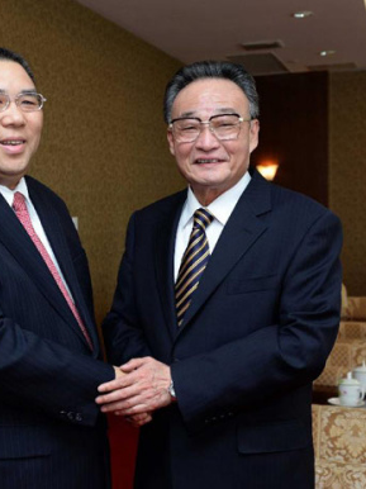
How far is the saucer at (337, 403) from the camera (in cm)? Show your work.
Endpoints: (326, 401), (365, 404)
Physical size ~ 17.9 cm
Apparent size = sqrt((365 - 326)**2 + (404 - 401)**2) = 39 px
Focal length ~ 740 px
Depth = focal length * physical size / apparent size = 740 * 17.9 / 39 = 339.6 cm
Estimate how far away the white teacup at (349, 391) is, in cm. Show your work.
Endpoints: (350, 371), (350, 407)
Physical size ~ 16.2 cm
Apparent size = 407 - 371 = 36 px
Depth = focal length * physical size / apparent size = 740 * 16.2 / 36 = 333.0 cm
